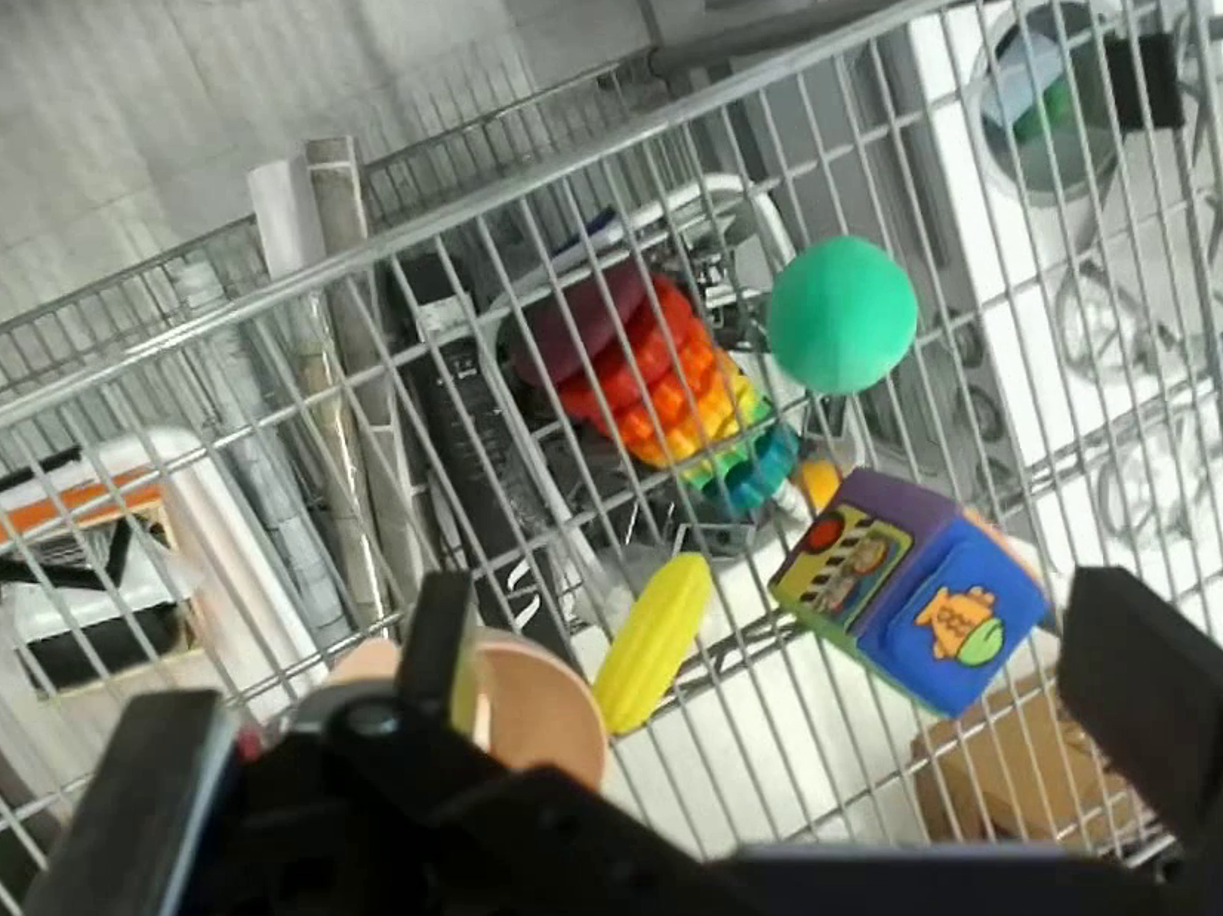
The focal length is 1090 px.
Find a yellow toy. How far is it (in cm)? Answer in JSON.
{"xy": [655, 640], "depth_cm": 49.5}
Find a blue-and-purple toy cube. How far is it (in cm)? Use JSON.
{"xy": [917, 594], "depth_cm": 48.1}
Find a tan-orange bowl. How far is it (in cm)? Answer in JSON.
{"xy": [557, 711], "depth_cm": 47.4}
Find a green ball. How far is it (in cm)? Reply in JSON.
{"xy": [843, 314], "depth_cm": 48.2}
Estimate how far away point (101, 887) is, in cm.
8.8
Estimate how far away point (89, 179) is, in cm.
102.1
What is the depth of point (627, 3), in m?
1.16
